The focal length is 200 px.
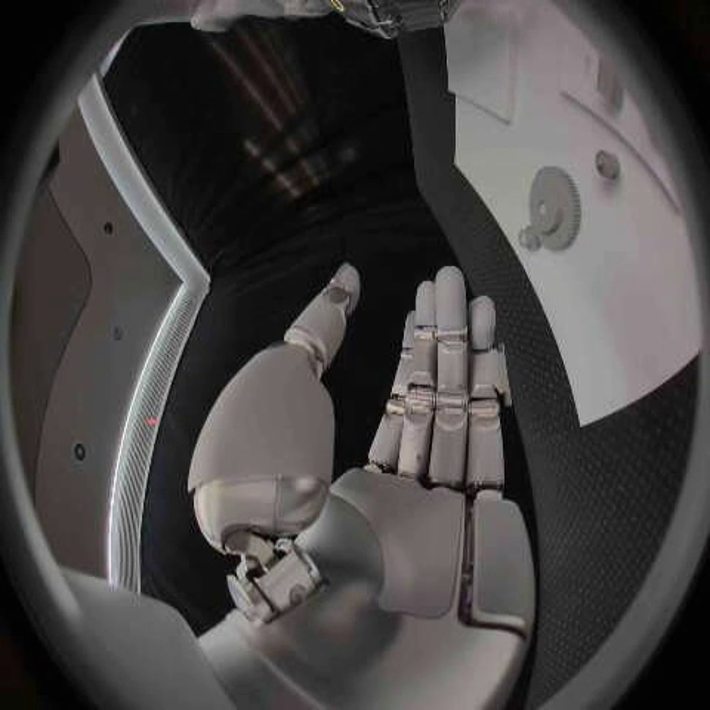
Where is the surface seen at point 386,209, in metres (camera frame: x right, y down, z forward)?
(0.157, -0.653, 1.004)

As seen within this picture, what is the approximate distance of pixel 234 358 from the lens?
1.017 m

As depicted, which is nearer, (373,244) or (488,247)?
(488,247)

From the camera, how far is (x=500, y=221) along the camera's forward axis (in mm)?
214

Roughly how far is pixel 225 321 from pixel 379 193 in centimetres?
117.7

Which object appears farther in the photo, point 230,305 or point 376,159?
point 230,305

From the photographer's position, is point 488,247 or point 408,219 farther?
point 408,219

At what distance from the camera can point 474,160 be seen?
0.228 m

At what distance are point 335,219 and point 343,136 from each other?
0.404 m

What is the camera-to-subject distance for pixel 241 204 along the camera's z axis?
1.096 meters

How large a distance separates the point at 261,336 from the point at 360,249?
623 millimetres

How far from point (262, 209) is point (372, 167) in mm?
752

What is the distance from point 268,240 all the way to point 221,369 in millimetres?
797

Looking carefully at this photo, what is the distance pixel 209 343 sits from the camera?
1.190 meters

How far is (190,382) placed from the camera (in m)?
1.147

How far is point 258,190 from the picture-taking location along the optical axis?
1027 mm

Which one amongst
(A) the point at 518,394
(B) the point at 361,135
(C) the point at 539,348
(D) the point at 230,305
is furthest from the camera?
(D) the point at 230,305

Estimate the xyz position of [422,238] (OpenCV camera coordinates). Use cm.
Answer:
(29.1, -42.9, 83.8)

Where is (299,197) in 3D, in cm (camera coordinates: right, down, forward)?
(-36.9, -79.8, 108.9)

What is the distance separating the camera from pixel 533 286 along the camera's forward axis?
0.586 feet

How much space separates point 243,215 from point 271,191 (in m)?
0.294

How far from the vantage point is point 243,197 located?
1056mm

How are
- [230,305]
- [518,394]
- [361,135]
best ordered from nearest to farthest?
1. [518,394]
2. [361,135]
3. [230,305]
